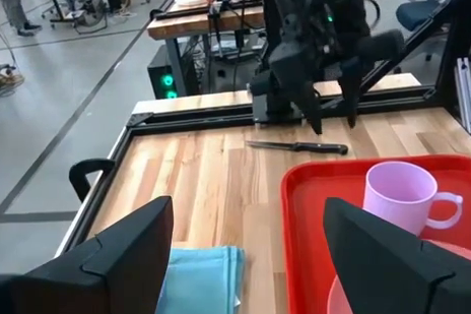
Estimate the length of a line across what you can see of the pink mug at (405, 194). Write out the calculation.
Physical span ~ 14.8 cm
Edges: (367, 176), (458, 220)
Apparent span = sqrt((458 - 367)**2 + (220 - 176)**2) = 101 px
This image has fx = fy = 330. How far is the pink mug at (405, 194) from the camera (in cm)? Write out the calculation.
Depth = focal length * physical span / apparent span = 330 * 14.8 / 101 = 48.4 cm
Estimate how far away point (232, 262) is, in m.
0.489
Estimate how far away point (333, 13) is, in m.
0.370
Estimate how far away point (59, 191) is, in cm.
210.4
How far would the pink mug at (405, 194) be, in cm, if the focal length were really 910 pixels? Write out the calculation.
Depth = focal length * physical span / apparent span = 910 * 14.8 / 101 = 133.3 cm
